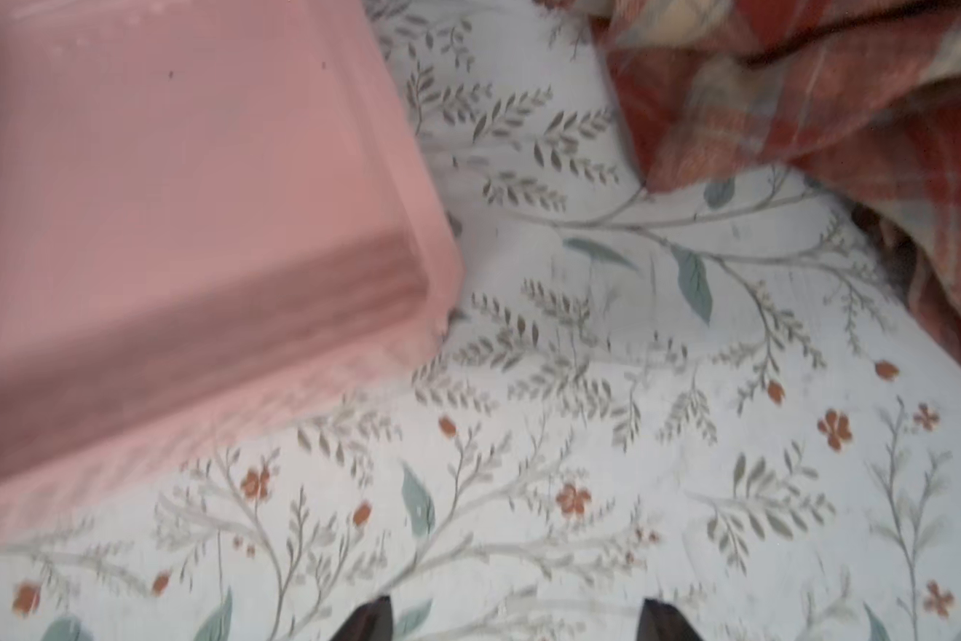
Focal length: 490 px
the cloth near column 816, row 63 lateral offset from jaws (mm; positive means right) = +126
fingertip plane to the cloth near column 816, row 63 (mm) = 184
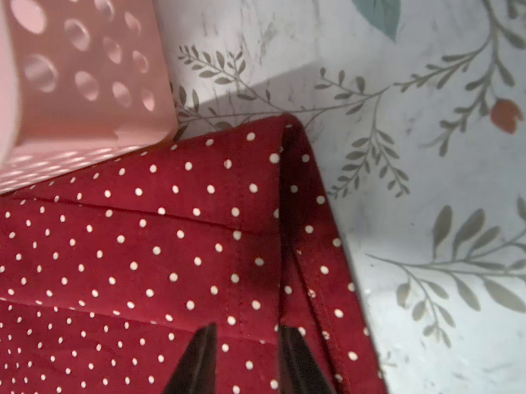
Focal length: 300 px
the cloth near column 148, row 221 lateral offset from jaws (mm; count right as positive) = -48
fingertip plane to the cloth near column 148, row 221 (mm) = 49
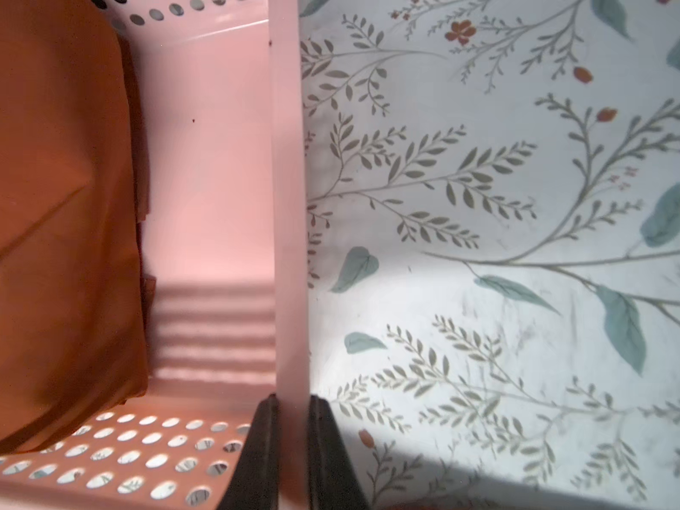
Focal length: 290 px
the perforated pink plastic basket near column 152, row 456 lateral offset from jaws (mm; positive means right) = -72
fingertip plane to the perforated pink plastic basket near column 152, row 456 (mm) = 20
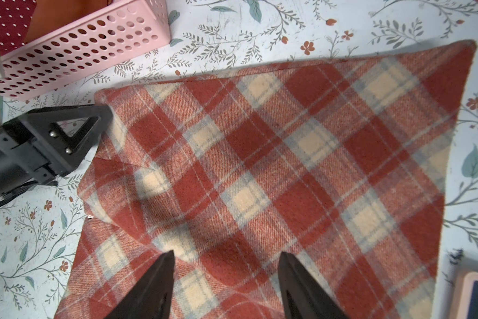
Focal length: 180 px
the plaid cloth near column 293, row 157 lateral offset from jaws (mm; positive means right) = +74
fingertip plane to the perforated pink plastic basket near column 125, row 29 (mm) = 218
